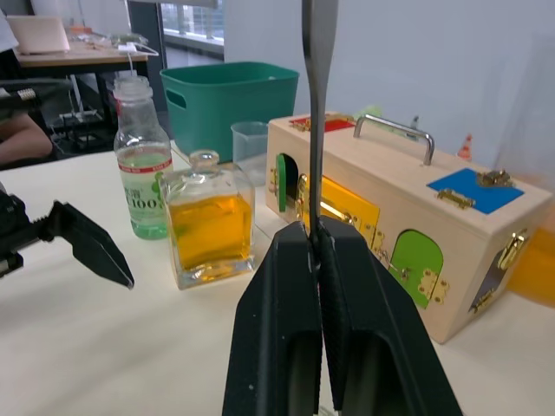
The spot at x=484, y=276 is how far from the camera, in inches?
11.6in.
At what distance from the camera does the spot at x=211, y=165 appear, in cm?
33.5cm.
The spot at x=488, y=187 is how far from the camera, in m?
0.318m.
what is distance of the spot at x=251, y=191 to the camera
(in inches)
14.1in.
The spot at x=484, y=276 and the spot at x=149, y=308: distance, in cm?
31.5cm.
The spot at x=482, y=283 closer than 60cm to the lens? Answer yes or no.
Yes.
